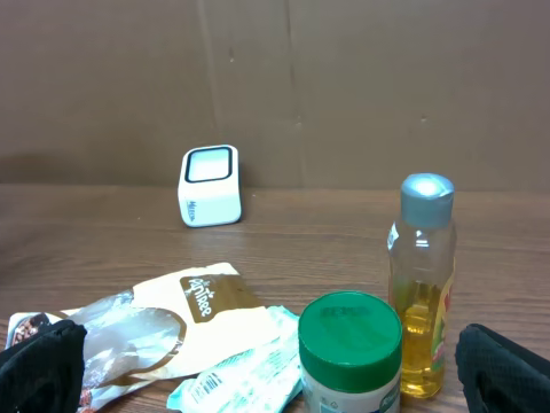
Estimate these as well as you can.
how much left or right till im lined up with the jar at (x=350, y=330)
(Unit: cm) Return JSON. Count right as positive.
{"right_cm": 4.3}

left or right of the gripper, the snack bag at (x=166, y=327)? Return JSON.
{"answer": "left"}

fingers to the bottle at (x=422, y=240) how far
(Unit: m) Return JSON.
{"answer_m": 0.160}

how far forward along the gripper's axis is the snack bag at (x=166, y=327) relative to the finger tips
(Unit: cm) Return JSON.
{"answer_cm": 17.6}

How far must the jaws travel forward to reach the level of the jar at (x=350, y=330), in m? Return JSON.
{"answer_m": 0.104}

